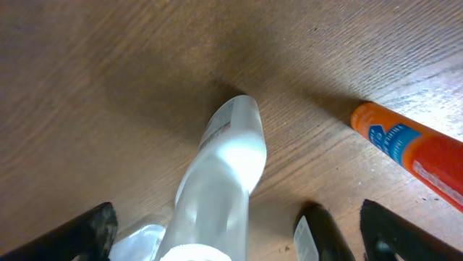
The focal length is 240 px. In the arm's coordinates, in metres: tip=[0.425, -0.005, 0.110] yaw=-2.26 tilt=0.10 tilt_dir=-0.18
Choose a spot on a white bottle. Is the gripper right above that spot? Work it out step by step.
White bottle: pixel (206, 231)
Going straight down, the gripper lands at: (228, 216)
Error right in the picture ≈ -0.007 m
Error up in the picture ≈ 0.004 m
Picture right, in the arm's axes = (cos(yaw), sin(yaw)) = (cos(-2.26), sin(-2.26)) = (-0.636, -0.772)
Picture up, in the arm's axes = (-sin(yaw), cos(yaw)) = (0.772, -0.636)
Move = error right * picture right + error up * picture up = -0.007 * (-0.636, -0.772) + 0.004 * (0.772, -0.636) = (0.008, 0.003) m
Goal = tip + move = (0.425, -0.005) + (0.008, 0.003) = (0.433, -0.002) m
Length of the move = sqrt(0.008^2 + 0.003^2) = 0.009 m
Lined up (within 0.02 m)? 0.009 < 0.02, so yes
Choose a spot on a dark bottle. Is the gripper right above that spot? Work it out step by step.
Dark bottle: pixel (320, 243)
Going straight down, the gripper lands at: (228, 216)
Error right in the picture ≈ 0.070 m
Error up in the picture ≈ -0.083 m
Picture right, in the arm's axes = (cos(yaw), sin(yaw)) = (cos(-2.26), sin(-2.26)) = (-0.636, -0.772)
Picture up, in the arm's axes = (-sin(yaw), cos(yaw)) = (0.772, -0.636)
Move = error right * picture right + error up * picture up = 0.070 * (-0.636, -0.772) + (-0.083) * (0.772, -0.636) = (-0.109, -0.001) m
Goal = tip + move = (0.425, -0.005) + (-0.109, -0.001) = (0.316, -0.006) m
Length of the move = sqrt((-0.109)^2 + (-0.001)^2) = 0.109 m
Lined up (within 0.02 m)? 0.109 >= 0.02, so no
